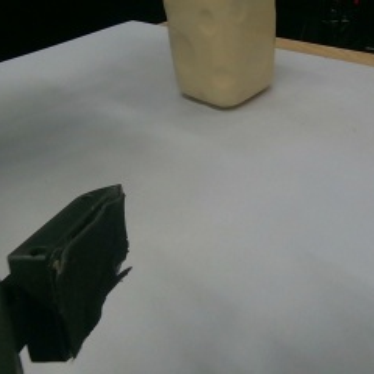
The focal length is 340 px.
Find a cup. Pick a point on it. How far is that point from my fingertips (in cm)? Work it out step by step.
Where the fingertips would meet: pixel (252, 206), depth ≈ 11.2 cm
Cup: pixel (223, 47), depth ≈ 28.6 cm
Forward = object depth - fingertip depth = 28.6 - 11.2 = 17.4 cm
Right of the fingertips ≈ -1.0 cm
Down from the fingertips ≈ -12.4 cm
Total distance = √(forward² + right² + down²) = √(17.4² + (-1.0)² + (-12.4)²) = 21.4 cm
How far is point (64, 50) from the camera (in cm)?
52.4
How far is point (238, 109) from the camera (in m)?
0.330
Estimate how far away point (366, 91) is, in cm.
34.2
